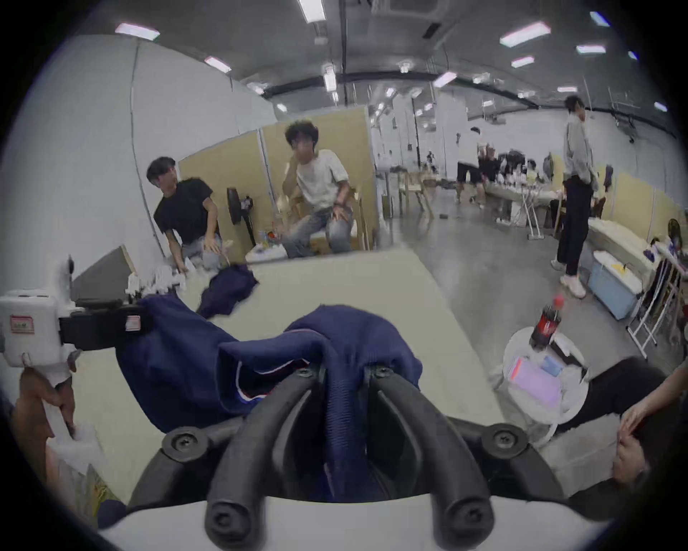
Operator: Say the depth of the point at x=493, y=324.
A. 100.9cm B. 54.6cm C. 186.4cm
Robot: A
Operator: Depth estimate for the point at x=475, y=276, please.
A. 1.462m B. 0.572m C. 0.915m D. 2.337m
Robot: A
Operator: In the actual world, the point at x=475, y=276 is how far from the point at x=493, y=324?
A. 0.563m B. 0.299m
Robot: A
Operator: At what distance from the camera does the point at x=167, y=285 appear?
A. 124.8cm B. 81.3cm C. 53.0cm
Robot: B
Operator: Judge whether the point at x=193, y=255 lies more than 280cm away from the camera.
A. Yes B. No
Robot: B
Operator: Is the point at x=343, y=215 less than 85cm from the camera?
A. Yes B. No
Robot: B
